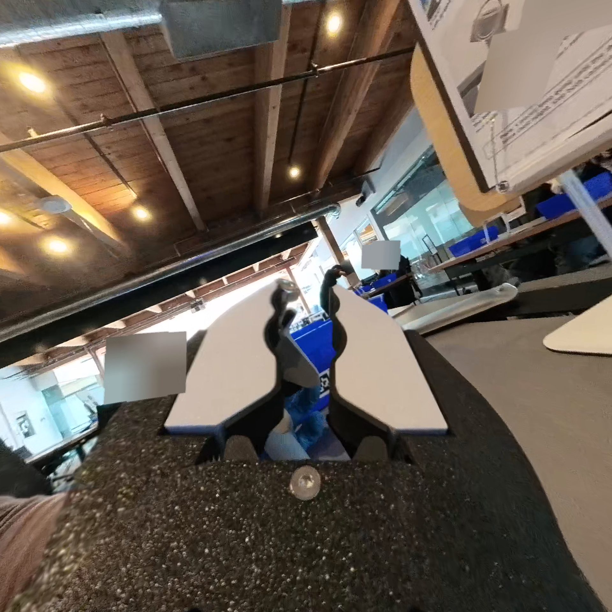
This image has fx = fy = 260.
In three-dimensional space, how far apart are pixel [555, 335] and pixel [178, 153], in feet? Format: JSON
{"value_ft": 13.2}
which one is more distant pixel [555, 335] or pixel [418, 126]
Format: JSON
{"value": "pixel [418, 126]"}
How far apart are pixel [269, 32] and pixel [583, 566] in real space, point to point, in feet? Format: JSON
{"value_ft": 7.9}
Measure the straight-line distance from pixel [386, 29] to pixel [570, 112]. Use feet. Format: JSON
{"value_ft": 11.5}
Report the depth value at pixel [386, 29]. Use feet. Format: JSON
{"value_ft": 8.3}
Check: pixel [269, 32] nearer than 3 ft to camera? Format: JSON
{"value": false}
